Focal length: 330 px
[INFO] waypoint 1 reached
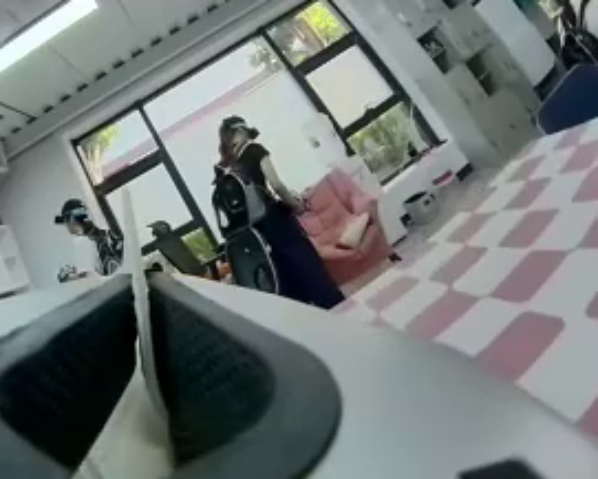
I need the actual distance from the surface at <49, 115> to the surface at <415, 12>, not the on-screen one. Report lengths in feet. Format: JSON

{"estimate_ft": 14}

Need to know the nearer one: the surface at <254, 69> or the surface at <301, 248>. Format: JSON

{"estimate": "surface at <301, 248>"}

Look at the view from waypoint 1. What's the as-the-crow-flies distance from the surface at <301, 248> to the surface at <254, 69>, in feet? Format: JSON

{"estimate_ft": 8}

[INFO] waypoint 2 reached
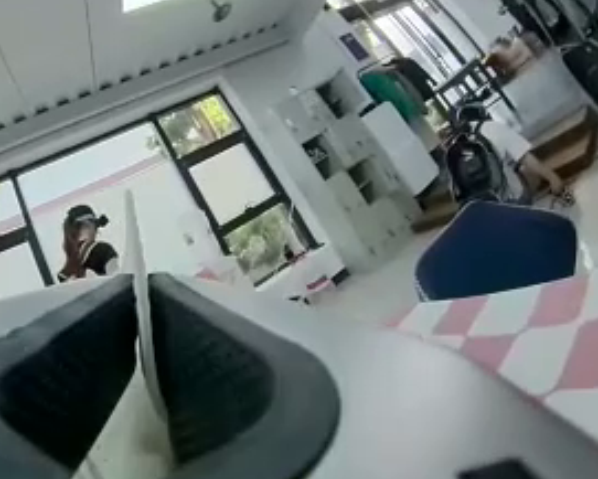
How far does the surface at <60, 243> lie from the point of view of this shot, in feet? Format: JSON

{"estimate_ft": 9}

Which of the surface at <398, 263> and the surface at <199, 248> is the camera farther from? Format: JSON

{"estimate": "surface at <398, 263>"}

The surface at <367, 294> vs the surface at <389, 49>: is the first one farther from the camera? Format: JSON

{"estimate": false}

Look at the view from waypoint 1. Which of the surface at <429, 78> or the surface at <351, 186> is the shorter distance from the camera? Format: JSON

{"estimate": "surface at <351, 186>"}

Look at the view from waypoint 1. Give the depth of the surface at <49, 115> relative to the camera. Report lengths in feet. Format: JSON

{"estimate_ft": 9}

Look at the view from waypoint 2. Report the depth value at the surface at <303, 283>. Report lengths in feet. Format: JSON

{"estimate_ft": 12}

